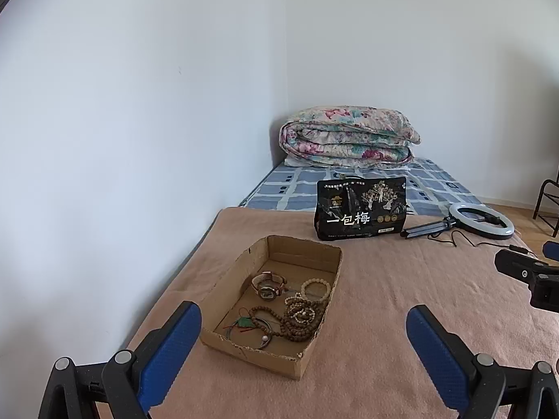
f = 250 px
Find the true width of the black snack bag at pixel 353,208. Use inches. For the black snack bag at pixel 353,208, the width is 5.8 in.
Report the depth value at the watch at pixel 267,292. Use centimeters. Measured from the camera, the watch at pixel 267,292 is 42.1 cm away.
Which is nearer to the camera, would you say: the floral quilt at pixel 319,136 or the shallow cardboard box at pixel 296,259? Between the floral quilt at pixel 319,136 and the shallow cardboard box at pixel 296,259, the one that comes first in depth is the shallow cardboard box.
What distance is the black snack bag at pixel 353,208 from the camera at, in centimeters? Relative to the camera, the black snack bag at pixel 353,208 sits at a depth of 59.5 cm.
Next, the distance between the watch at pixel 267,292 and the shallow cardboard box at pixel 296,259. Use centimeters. A straight line from the watch at pixel 267,292 to the shallow cardboard box at pixel 296,259 would be 11.5 cm long.
